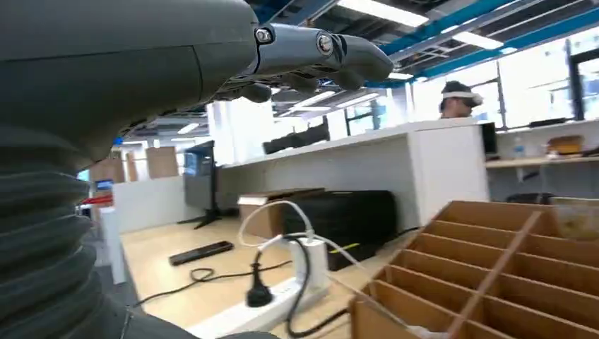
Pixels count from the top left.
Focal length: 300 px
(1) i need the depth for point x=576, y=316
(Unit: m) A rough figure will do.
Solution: 0.19 m, roughly.
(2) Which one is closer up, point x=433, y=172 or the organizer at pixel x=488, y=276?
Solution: That would be the organizer at pixel x=488, y=276.
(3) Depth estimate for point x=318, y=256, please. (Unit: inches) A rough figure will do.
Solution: 17 in.
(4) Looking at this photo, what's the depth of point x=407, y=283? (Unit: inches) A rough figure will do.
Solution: I'd say 11 in.
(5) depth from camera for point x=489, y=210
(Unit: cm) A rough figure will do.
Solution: Estimated at 31 cm.
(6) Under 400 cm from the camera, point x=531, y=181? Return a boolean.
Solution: true
